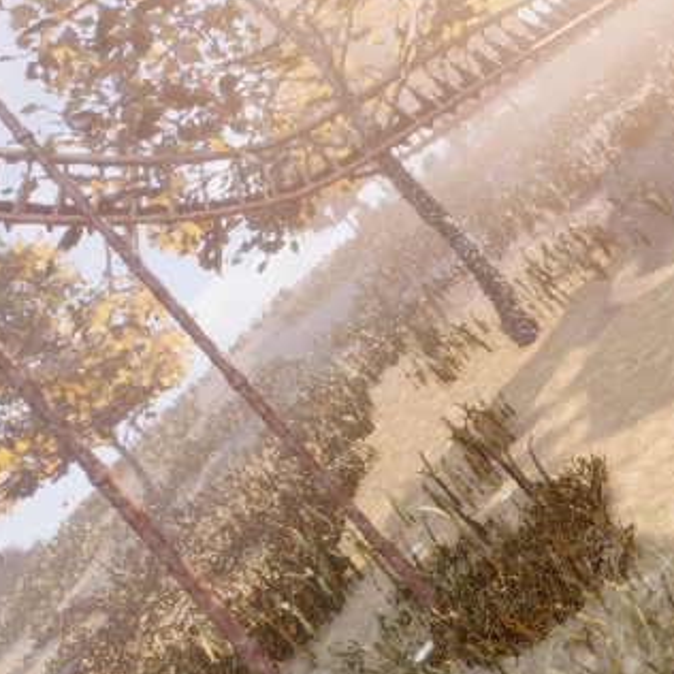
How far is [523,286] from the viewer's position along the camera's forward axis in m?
20.1

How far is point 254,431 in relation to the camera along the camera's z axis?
39869 mm

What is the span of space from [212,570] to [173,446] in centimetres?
2734

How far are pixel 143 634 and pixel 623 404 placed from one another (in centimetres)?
2125

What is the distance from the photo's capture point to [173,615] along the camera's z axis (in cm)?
2456

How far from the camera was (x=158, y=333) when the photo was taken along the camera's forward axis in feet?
117

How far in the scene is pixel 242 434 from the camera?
41269mm

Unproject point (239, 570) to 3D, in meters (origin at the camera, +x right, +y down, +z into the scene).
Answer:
(-3.04, 7.53, 23.42)

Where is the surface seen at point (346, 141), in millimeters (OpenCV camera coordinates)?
(319, -5358, 18256)

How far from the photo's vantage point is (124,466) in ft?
208

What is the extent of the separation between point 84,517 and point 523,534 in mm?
55428

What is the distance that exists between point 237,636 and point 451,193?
151ft

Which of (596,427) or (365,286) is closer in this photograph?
(596,427)

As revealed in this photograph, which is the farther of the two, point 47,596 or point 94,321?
point 47,596

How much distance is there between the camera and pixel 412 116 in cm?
1889

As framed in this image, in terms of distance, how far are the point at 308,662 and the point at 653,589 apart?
6962mm

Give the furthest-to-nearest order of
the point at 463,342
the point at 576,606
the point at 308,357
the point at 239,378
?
the point at 308,357, the point at 463,342, the point at 239,378, the point at 576,606

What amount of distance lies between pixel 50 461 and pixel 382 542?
84.8 ft

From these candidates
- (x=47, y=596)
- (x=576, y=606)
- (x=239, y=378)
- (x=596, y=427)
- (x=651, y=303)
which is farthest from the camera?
(x=47, y=596)

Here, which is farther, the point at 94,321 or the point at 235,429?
the point at 235,429

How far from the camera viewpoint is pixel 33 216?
54.5 feet

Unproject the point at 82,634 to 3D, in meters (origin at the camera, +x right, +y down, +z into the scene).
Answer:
(-11.59, 13.61, 34.15)

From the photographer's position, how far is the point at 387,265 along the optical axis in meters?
44.3
